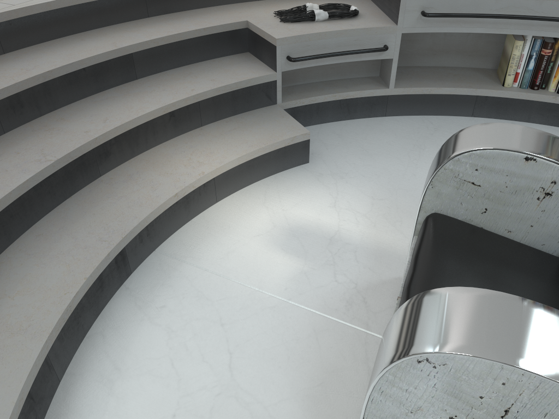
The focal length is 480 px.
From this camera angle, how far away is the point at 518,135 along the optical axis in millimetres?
1273

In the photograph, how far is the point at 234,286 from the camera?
1.73 meters

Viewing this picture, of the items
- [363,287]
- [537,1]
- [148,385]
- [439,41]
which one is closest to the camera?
[148,385]

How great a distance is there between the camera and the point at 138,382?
143cm

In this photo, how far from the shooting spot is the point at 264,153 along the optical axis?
2.22 m

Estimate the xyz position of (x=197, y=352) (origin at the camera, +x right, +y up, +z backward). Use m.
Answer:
(-0.26, -0.49, -1.51)

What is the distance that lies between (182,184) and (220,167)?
0.20m

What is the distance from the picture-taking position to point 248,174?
7.27 feet

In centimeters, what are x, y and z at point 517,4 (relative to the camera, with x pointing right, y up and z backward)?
(119, 95, -242)

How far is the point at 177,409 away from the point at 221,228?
80 cm

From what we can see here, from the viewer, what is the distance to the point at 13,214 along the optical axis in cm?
165

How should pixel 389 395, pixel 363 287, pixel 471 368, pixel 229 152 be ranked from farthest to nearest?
pixel 229 152, pixel 363 287, pixel 389 395, pixel 471 368

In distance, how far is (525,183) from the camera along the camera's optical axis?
1.25 meters

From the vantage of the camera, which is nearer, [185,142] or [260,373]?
[260,373]

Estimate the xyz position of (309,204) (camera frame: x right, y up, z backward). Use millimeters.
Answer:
(131, -43, -2127)

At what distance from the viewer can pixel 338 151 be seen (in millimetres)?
2492

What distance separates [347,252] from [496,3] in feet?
5.09

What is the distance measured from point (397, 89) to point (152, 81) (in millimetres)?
1334

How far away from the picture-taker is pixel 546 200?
1254 mm

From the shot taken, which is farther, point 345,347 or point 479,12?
point 479,12

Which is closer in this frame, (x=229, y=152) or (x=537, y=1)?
(x=229, y=152)

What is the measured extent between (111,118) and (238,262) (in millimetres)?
832

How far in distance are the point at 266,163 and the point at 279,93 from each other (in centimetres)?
47
